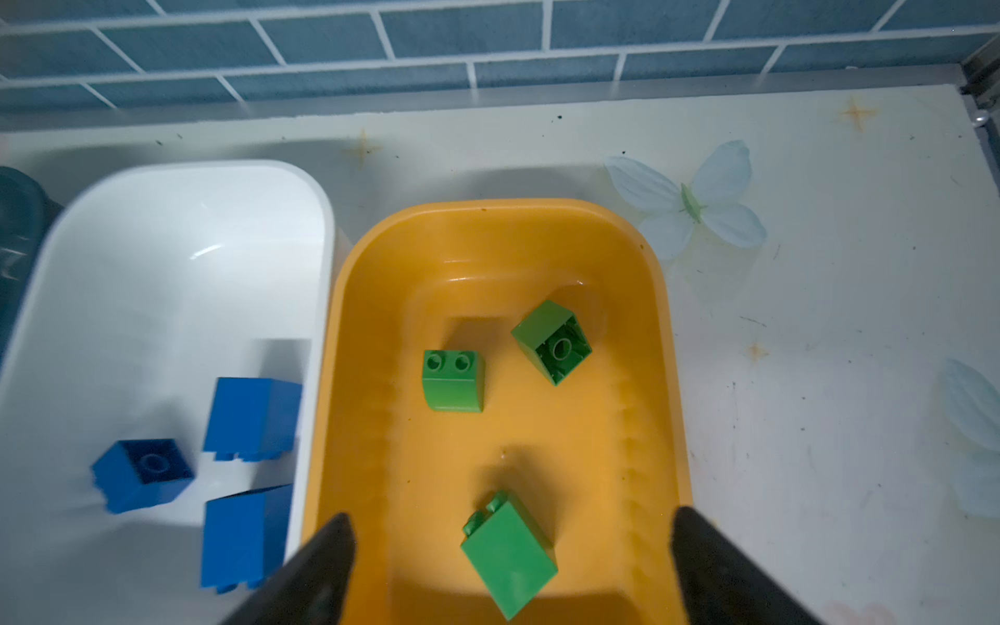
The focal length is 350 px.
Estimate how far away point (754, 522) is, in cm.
20.4
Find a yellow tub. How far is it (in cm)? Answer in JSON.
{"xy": [449, 272], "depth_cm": 23.4}
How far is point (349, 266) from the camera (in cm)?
18.0
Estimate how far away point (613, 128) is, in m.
0.274
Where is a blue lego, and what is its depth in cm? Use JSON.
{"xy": [254, 407], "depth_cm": 19.6}
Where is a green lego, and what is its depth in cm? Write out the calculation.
Location: (550, 337)
Edges: (530, 313), (577, 365)
Apparent size = √((577 − 530)² + (365 − 313)²) = 70 px
Actual size ≈ 4.1 cm
Depth = focal length × actual size / apparent size = 350 × 4.1 / 70 = 20.5 cm
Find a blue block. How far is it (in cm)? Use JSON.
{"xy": [144, 474], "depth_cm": 19.8}
